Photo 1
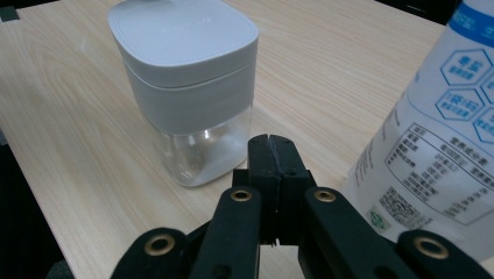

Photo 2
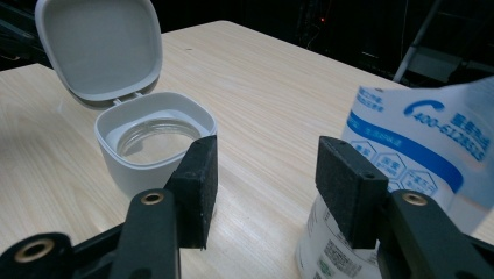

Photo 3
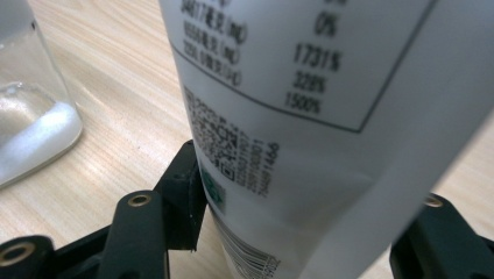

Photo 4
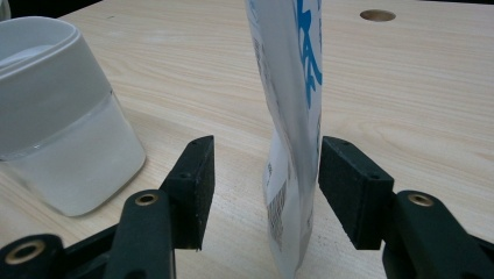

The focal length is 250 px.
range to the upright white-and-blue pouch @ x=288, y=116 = 7 cm
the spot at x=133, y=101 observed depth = 26 cm
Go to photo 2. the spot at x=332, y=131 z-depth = 36 cm
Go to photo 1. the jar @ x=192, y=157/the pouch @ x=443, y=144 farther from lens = the jar
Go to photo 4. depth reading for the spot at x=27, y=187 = 15 cm
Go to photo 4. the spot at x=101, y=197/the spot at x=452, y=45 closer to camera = the spot at x=101, y=197
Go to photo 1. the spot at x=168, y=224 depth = 18 cm
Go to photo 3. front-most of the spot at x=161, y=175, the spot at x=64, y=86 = the spot at x=161, y=175
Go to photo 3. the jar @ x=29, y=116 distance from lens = 15 cm
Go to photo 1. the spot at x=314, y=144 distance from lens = 24 cm
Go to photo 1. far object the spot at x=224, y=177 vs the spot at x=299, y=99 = the spot at x=299, y=99
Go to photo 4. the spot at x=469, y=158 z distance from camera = 18 cm
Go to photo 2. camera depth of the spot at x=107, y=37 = 18 cm
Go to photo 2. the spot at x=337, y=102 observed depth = 42 cm
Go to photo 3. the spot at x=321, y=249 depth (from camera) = 7 cm
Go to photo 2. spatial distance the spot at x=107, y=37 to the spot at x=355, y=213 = 19 cm
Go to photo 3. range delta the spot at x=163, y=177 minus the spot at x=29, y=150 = -4 cm
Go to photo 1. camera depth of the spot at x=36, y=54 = 31 cm
